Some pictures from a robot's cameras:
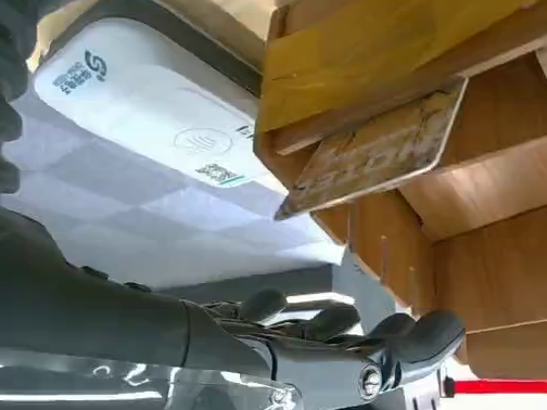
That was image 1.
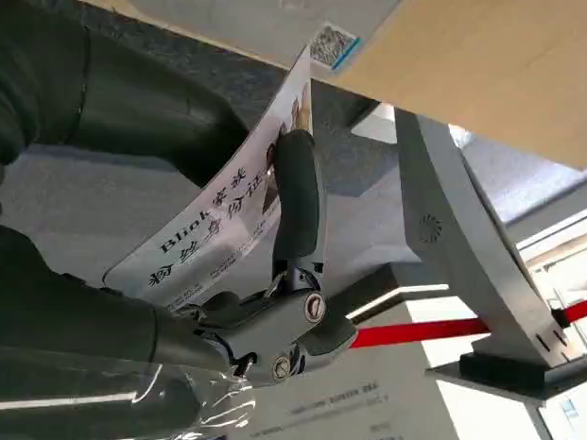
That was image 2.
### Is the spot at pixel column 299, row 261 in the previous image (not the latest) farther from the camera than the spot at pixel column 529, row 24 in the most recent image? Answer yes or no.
Yes.

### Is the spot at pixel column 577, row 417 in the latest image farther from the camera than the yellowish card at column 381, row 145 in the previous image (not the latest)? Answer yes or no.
Yes.

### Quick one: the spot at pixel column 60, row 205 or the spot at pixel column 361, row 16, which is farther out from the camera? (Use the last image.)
The spot at pixel column 60, row 205.

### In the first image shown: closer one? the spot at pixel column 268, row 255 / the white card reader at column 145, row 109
The white card reader at column 145, row 109.

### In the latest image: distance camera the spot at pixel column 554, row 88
35.6 centimeters.

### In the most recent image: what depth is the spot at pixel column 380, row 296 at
300.3 centimeters.

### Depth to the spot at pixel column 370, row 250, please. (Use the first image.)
20.9 centimeters.

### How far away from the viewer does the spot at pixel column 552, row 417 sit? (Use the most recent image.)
284.2 centimeters.

